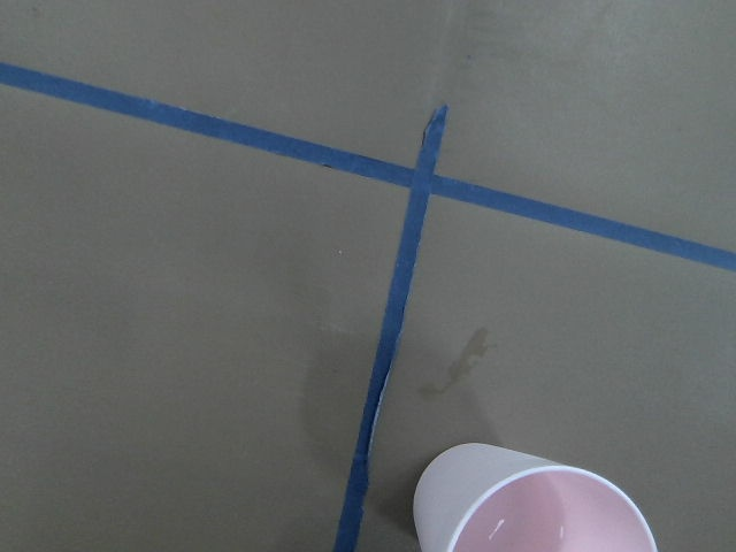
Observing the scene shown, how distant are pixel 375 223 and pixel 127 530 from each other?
0.18 metres

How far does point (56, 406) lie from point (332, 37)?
8.49 inches

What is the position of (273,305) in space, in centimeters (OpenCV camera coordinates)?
(-4.5, 1.2, 25.2)

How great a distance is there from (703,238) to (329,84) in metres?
0.21

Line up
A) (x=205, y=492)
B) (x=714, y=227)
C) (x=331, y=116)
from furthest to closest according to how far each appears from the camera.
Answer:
(x=714, y=227), (x=331, y=116), (x=205, y=492)

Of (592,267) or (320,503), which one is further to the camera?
(592,267)

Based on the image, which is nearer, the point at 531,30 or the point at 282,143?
the point at 282,143

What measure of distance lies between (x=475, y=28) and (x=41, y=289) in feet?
0.81

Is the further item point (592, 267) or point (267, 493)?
point (592, 267)

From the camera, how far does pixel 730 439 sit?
28.0 centimetres

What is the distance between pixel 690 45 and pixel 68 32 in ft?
1.06

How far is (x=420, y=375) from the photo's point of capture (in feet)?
0.85

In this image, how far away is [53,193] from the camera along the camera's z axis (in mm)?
242

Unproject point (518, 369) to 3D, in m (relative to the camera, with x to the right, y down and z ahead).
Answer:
(0.075, 0.045, 0.267)

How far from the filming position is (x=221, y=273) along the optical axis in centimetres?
25.0

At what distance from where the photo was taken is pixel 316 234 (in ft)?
0.84

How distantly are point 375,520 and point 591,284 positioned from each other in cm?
15.9

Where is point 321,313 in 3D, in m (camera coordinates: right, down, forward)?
(-0.022, 0.016, 0.255)

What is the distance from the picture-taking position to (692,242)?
286mm

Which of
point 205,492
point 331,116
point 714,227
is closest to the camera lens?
point 205,492

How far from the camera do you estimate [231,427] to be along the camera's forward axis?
9.64 inches

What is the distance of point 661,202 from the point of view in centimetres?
28.6

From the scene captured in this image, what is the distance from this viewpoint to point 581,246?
0.28m
